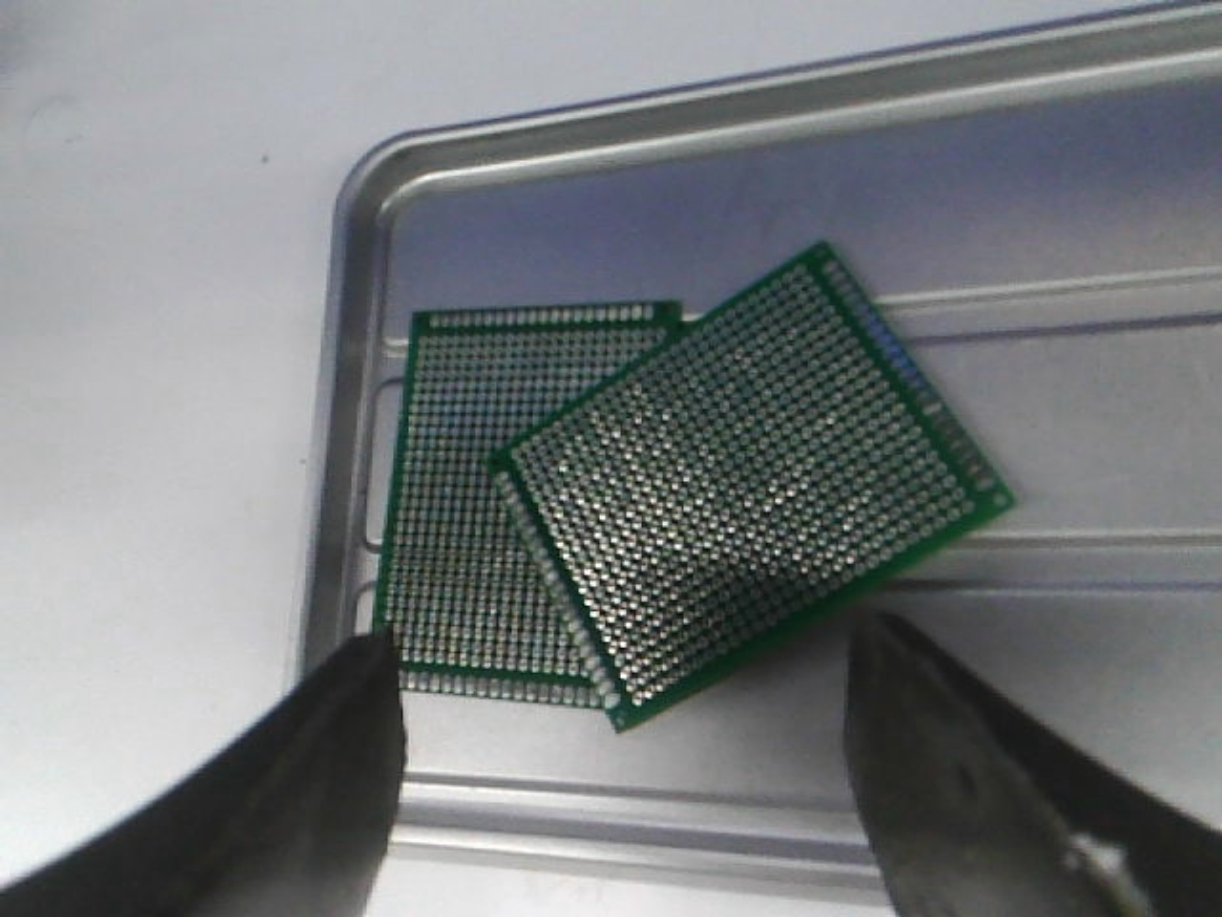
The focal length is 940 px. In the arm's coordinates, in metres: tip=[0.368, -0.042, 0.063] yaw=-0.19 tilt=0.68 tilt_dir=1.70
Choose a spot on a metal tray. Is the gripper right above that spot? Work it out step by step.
Metal tray: pixel (1016, 186)
Spot straight below the gripper: (707, 699)
Gap right in the picture ≈ 0.063 m
Gap up in the picture ≈ 0.092 m
Picture right, in the arm's axes = (cos(yaw), sin(yaw)) = (cos(-0.19), sin(-0.19)) = (0.982, -0.189)
Picture up, in the arm's axes = (-sin(yaw), cos(yaw)) = (0.189, 0.982)
Move = gap right · picture right + gap up · picture up = 0.063 · (0.982, -0.189) + 0.092 · (0.189, 0.982) = (0.079, 0.078) m
Target = tip + move = (0.368, -0.042) + (0.079, 0.078) = (0.447, 0.036) m
Length of the move = √(0.079² + 0.078²) = 0.111 m
Lined up (within 0.02 m)? 0.111 ≥ 0.02, so no
